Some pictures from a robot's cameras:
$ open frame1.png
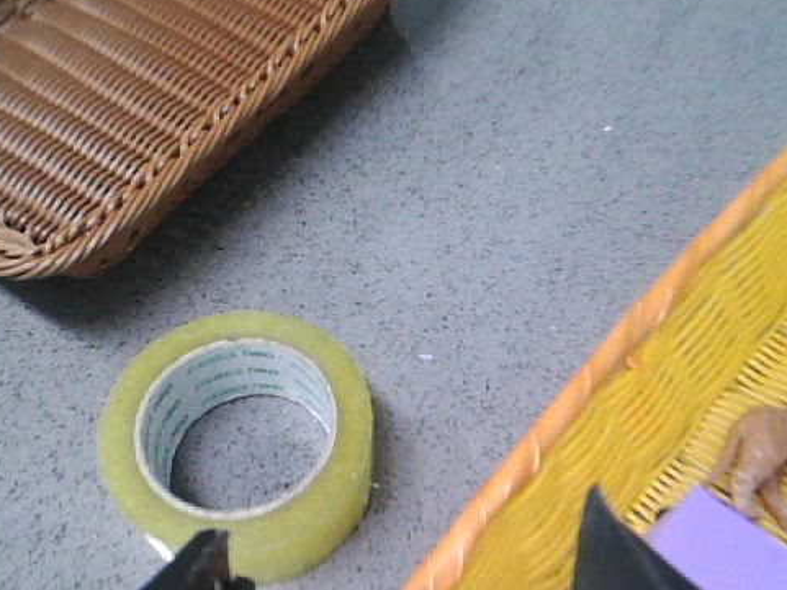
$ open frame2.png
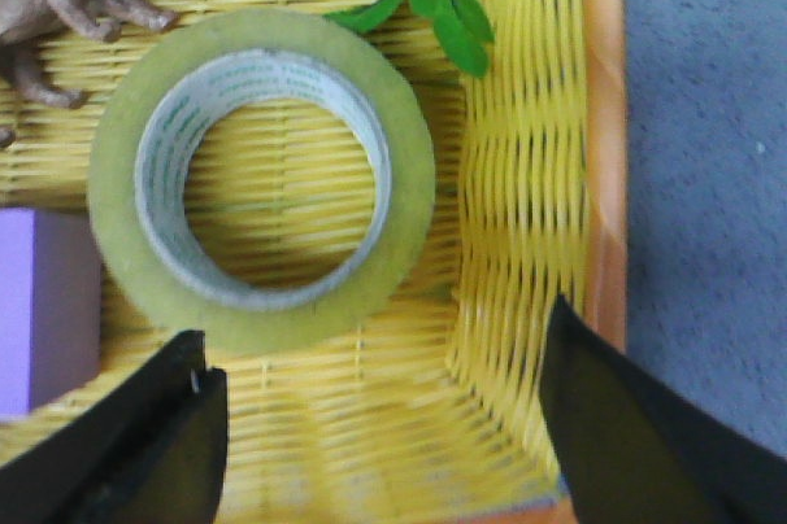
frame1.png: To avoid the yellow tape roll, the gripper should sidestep right.
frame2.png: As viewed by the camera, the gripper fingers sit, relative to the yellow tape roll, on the right.
